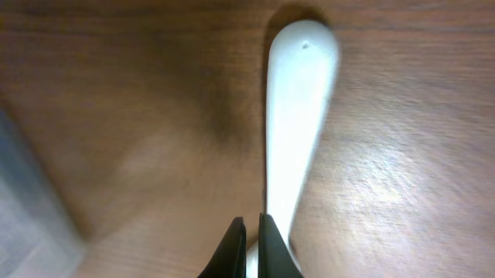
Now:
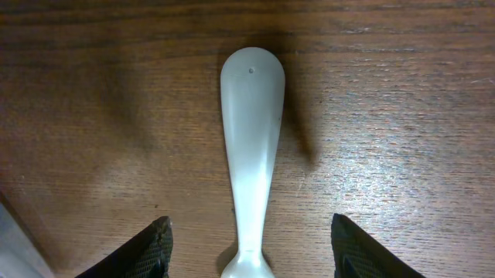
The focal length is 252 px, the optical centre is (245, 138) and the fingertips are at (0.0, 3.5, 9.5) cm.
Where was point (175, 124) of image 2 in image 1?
[215, 102]
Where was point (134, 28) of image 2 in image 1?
out of view
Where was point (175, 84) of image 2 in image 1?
[219, 59]
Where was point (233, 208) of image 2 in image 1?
[264, 190]
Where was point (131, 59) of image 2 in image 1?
[176, 30]
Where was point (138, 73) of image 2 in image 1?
[182, 45]
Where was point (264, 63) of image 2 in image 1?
[319, 38]
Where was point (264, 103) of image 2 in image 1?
[315, 82]
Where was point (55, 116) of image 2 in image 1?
[97, 87]
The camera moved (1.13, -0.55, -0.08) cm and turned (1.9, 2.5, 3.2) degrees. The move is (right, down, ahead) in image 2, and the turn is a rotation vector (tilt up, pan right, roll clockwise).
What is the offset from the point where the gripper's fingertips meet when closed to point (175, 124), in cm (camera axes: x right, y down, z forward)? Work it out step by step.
Same point in image 1: (215, 102)
Lens distortion: small
With the camera's turn undone = (215, 102) rotated by (-1.9, -2.5, -3.2) degrees = (202, 112)
Shift in x = 202 - 175 = 27 px
Pixels from centre = 202 - 245 = -43 px
Depth = (focal length * move right - pixels from centre * move ahead) / shift = (252 * 1.13 - (-43) * (-0.08)) / 27 = (284.76 - 3.44) / 27 = 281.32 / 27 = 10.4 cm
Right of the camera = (x - centre x) * depth / focal length = (175 - 245) * 10.4 / 252 = -2.9 cm
Down from the camera = (y - centre y) * depth / focal length = (124 - 138) * 10.4 / 252 = -0.6 cm
Offset = (right, down, depth) - fingertips = (-2.9, -0.6, 10.4) - (0.0, 3.5, 9.5) = (-2.9, -4.1, 0.9) cm
If I closed now, would that point be between the fingertips? no
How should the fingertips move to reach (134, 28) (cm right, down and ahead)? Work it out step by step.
Same point in image 1: out of view, so can't triangulate
Depth: about 8.6 cm
Right of the camera = (x - centre x) * depth / focal length = (134 - 245) * 8.6 / 252 = -3.8 cm
Down from the camera = (y - centre y) * depth / focal length = (28 - 138) * 8.6 / 252 = -3.8 cm
Offset = (right, down, depth) - fingertips = (-3.8, -3.8, 8.6) - (0.0, 3.5, 9.5) = (-3.8, -7.3, -0.9) cm
If I closed now, would that point be between the fingertips? no
